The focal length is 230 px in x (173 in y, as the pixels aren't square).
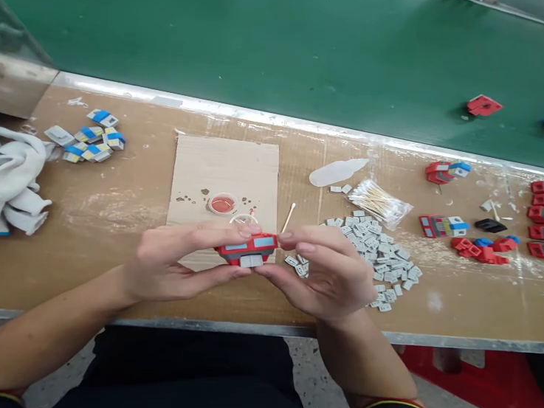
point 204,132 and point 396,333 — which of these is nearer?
point 204,132

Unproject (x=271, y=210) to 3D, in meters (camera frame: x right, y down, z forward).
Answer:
(-0.004, 0.011, 0.346)

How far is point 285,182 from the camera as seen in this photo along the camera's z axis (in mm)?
364

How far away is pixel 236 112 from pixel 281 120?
3.07 inches

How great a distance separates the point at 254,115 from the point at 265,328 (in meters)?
0.413

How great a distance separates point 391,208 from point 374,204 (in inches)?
1.13

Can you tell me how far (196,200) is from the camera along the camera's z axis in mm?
311

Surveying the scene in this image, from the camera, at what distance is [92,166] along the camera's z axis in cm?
27.4

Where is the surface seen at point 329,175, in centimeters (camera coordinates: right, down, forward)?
(7.8, -5.5, 34.5)

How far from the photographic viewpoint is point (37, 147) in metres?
0.229

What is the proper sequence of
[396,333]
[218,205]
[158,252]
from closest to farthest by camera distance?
[158,252]
[218,205]
[396,333]

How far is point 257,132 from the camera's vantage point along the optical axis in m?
0.364

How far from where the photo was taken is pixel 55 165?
25.9cm

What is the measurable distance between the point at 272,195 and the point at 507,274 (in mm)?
449

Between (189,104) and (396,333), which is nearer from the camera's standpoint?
(189,104)

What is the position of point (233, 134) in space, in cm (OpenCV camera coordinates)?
(-6.2, -14.6, 35.0)

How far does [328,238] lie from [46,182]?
34.9cm

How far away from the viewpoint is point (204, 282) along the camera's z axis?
17.9 centimetres

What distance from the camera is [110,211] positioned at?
0.903 feet

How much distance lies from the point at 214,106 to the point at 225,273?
33.4 centimetres

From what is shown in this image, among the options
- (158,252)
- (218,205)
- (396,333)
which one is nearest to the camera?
(158,252)

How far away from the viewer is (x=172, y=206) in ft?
0.989
